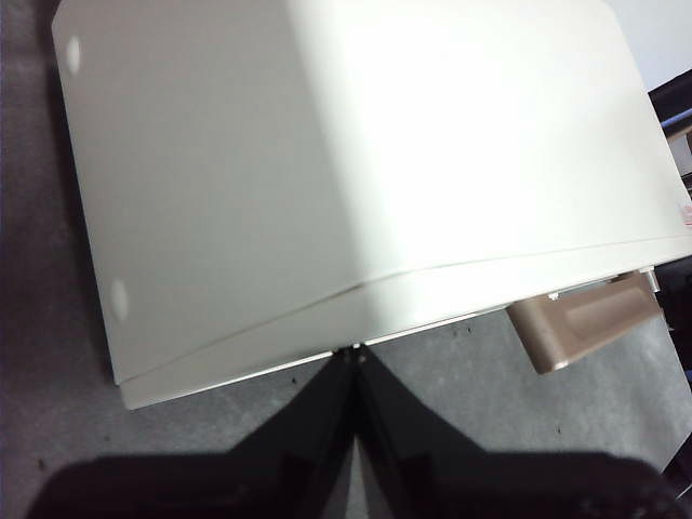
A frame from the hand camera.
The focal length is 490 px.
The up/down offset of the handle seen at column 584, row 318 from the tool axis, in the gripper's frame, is 2.0 cm down.
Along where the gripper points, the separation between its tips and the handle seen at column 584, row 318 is 7.2 cm.
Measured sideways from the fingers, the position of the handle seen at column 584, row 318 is 9.1 cm to the right.
